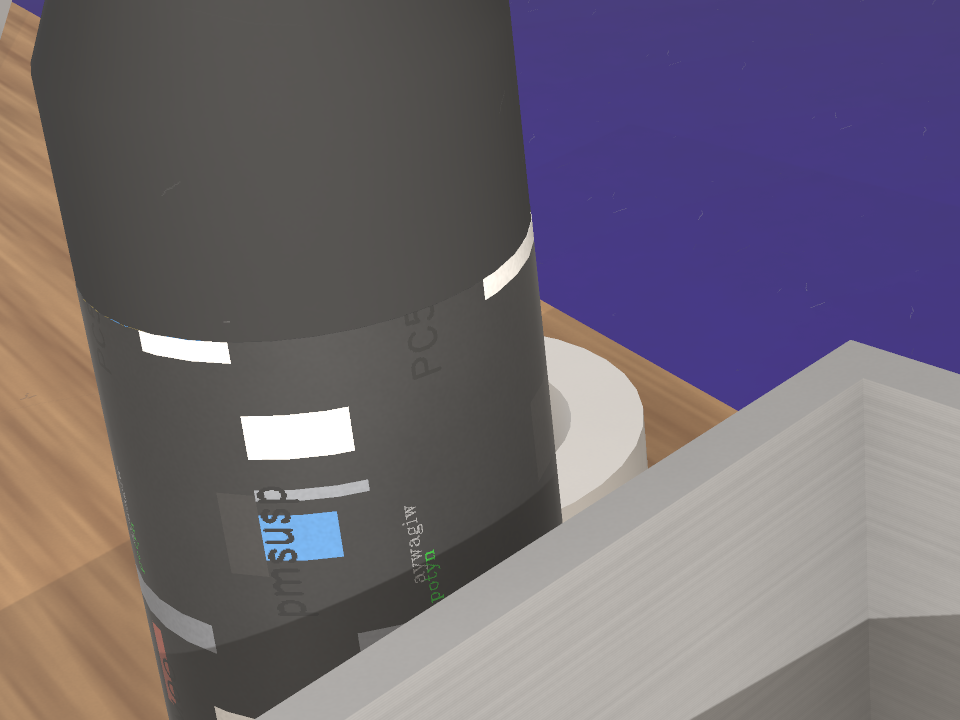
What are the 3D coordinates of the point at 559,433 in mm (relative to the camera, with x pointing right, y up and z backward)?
(21, -20, -562)

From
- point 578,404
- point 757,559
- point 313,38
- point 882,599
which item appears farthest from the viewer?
point 578,404

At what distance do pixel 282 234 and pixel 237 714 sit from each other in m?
0.092

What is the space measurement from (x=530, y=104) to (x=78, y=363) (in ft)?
6.220

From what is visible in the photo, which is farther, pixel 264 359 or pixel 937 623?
pixel 937 623

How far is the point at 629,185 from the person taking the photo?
2263mm

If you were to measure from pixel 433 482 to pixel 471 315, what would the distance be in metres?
0.028

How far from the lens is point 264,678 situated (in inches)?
13.53

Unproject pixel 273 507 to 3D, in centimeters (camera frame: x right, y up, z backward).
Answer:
(-3.2, -2.3, -32.6)

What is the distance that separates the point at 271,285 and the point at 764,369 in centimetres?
158.1

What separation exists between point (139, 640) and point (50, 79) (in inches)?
9.04

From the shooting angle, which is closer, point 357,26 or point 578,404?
point 357,26

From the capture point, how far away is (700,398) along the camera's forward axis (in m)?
0.591

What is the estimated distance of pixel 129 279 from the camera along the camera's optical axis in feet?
1.038

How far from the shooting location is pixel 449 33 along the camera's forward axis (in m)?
0.307

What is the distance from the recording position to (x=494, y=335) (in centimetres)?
32.9

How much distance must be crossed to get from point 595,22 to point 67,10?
249.1 cm

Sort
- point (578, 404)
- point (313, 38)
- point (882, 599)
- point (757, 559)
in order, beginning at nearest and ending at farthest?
point (313, 38), point (757, 559), point (882, 599), point (578, 404)

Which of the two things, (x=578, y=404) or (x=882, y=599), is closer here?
(x=882, y=599)

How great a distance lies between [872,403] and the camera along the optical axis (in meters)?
0.346

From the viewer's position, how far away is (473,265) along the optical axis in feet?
1.053

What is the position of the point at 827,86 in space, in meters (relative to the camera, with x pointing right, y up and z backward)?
(0.411, 0.323, -2.463)

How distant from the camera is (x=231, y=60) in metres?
0.295
